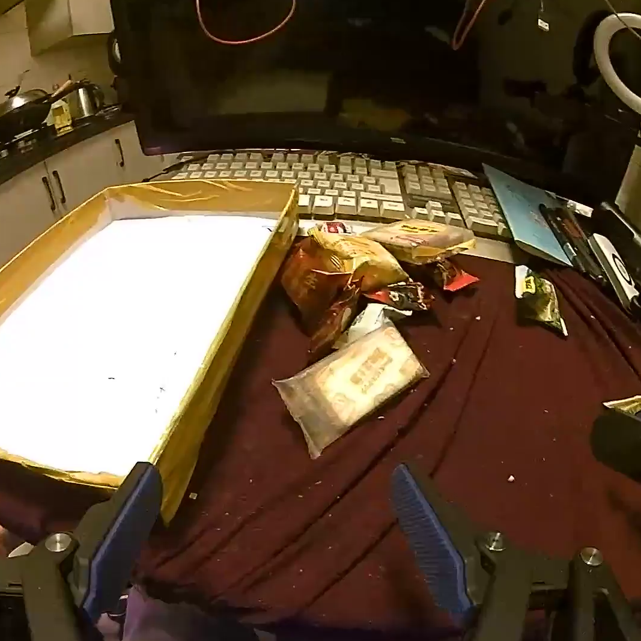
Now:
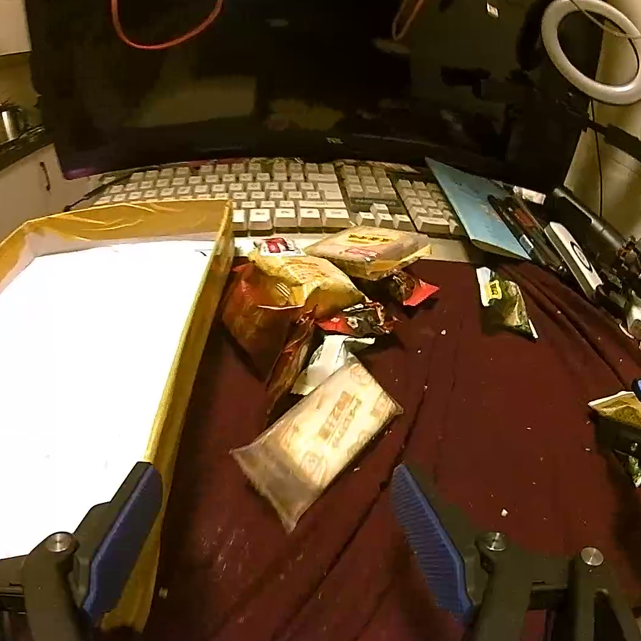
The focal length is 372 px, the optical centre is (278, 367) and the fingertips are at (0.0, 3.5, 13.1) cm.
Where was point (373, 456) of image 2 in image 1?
[396, 409]
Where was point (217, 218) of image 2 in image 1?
[283, 199]
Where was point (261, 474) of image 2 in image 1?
[296, 404]
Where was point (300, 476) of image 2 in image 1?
[329, 412]
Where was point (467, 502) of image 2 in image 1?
[478, 464]
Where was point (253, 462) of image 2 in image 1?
[291, 394]
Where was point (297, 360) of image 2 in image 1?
[340, 319]
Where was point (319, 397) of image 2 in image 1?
[355, 349]
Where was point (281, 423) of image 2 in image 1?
[319, 365]
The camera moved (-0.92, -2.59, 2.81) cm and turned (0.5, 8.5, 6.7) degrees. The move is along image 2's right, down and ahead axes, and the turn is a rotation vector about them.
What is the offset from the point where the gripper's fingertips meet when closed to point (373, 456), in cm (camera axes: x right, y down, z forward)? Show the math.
Match in image 1: (396, 409)
Lens distortion: small
Corrected for the turn = (396, 409) rotated by (-0.5, -8.5, -6.7) degrees = (342, 400)
Shift in y = 400 - 456 = -56 px
Pixels from centre = 400 - 367 = 33 px
Depth = (focal length * move down - pixels from centre * move ahead) / shift = (372 * (-2.59) - 33 * 2.81) / (-56) = (-963.48 - 92.73) / (-56) = -1056.21 / (-56) = 18.9 cm
Right of the camera: about 5.1 cm
Down from the camera: about 4.7 cm
Offset = (right, down, depth) - fingertips = (5.1, 4.7, 18.9) - (0.0, 3.5, 13.1) = (5.1, 1.2, 5.8) cm
Between the fingers? no
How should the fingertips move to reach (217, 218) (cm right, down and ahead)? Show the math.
Match in image 1: (283, 199)
Lens distortion: too large to triangulate
Depth: about 31.2 cm
Right of the camera: about -5.5 cm
Down from the camera: about -13.4 cm
Offset = (right, down, depth) - fingertips = (-5.5, -13.4, 31.2) - (0.0, 3.5, 13.1) = (-5.5, -16.9, 18.1) cm
Between the fingers? no
